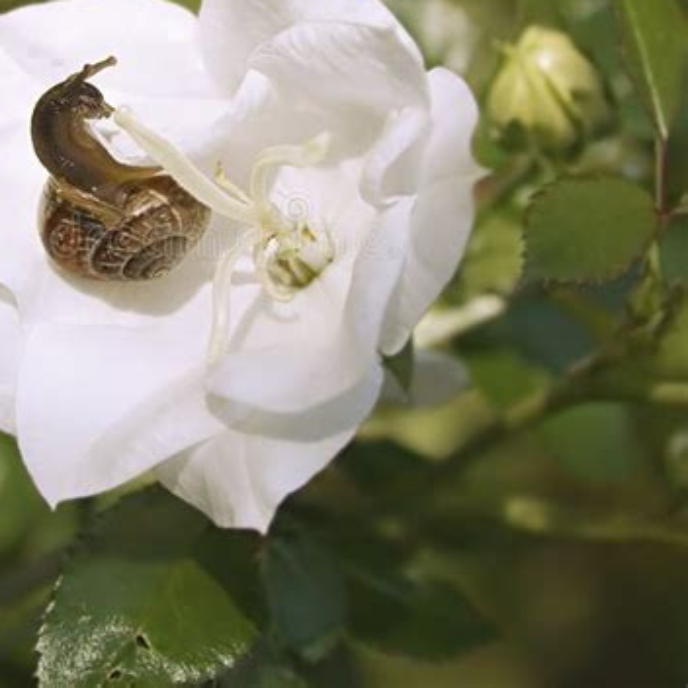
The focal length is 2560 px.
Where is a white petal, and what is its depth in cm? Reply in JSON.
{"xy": [436, 204], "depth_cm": 27.5}
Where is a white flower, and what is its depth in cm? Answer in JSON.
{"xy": [204, 321], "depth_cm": 28.9}
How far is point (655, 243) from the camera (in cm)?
29.4
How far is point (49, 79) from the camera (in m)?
0.294
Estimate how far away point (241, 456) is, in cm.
26.9
